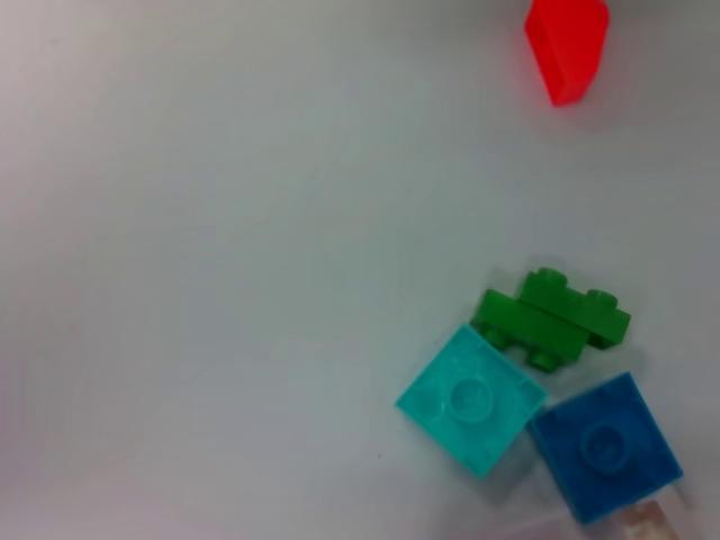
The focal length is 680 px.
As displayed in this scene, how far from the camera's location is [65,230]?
0.708ft

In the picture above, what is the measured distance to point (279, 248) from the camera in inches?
8.43

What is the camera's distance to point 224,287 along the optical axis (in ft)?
0.693

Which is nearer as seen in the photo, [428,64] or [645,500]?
[645,500]

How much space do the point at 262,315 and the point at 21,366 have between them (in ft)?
0.239

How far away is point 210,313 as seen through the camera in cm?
20.9

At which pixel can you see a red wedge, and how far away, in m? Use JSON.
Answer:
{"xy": [566, 45], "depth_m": 0.211}

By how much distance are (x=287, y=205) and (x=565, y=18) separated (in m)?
0.104

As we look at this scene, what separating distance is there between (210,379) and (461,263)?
8.4 centimetres

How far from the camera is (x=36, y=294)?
0.693ft

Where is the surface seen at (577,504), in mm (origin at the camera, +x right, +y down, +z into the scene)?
(57, 62, 186)

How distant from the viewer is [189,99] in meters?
0.226

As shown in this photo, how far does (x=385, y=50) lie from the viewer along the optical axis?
0.229m

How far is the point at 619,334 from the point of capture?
19.4 centimetres

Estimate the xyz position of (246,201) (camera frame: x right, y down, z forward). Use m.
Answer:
(-0.038, -0.023, 0.218)

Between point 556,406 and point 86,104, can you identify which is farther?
point 86,104

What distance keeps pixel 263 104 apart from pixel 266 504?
0.412ft

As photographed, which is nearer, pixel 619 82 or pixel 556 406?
pixel 556 406
